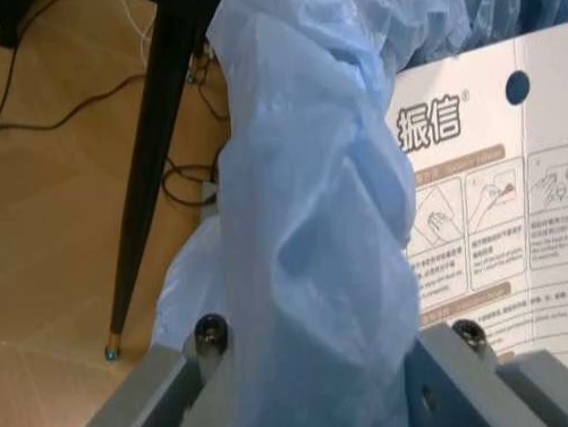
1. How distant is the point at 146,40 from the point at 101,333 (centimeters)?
81.9
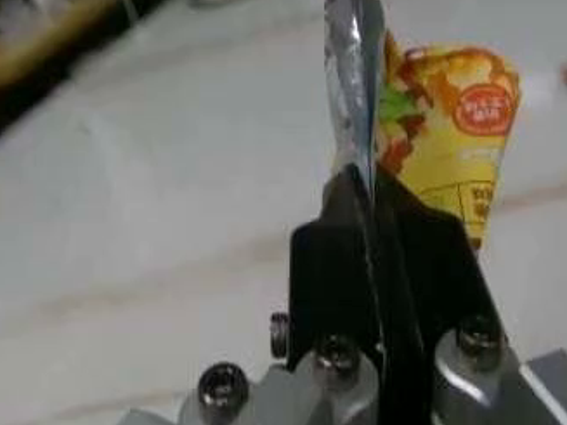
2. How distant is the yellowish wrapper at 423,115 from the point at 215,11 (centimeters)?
62.3
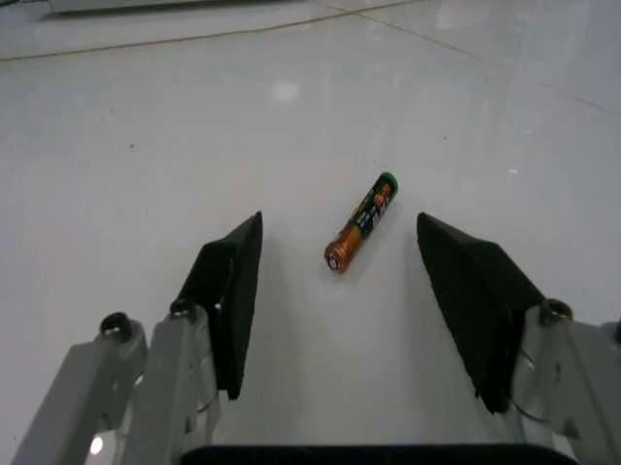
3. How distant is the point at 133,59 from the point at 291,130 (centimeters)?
14.1
